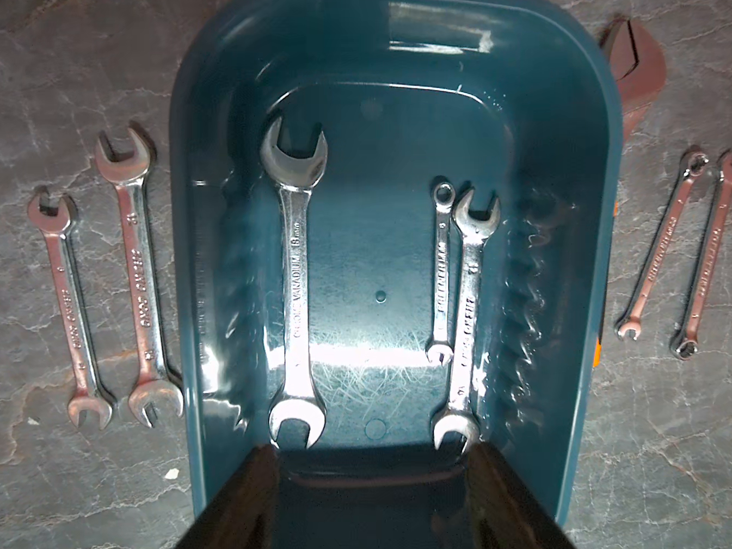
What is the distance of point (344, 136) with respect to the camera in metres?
0.186

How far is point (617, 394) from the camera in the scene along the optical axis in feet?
0.777

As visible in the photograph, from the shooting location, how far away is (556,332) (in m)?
0.173

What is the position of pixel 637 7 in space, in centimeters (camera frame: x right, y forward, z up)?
(14.3, 18.4, 13.2)

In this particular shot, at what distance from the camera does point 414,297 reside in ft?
0.689

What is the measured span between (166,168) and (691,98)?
0.287m

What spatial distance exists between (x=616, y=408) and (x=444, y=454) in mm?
116

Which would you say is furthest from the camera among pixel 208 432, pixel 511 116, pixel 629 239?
pixel 629 239

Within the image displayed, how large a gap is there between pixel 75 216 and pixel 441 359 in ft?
0.684

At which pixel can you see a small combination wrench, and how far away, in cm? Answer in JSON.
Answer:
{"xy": [442, 275], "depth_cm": 20.5}

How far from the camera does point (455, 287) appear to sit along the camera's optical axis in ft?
0.689

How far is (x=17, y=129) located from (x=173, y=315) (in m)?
0.112

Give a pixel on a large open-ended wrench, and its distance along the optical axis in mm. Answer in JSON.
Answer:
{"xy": [297, 279], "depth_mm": 198}

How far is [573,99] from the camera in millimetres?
144

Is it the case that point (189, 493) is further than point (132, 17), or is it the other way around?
point (189, 493)

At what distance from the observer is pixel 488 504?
0.269ft

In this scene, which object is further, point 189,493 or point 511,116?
point 189,493

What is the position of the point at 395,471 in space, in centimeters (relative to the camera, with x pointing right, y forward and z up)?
(1.8, 23.0, -11.2)

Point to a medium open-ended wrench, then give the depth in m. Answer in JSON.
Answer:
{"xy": [466, 319], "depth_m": 0.212}

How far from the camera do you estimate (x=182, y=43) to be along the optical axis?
6.85 inches
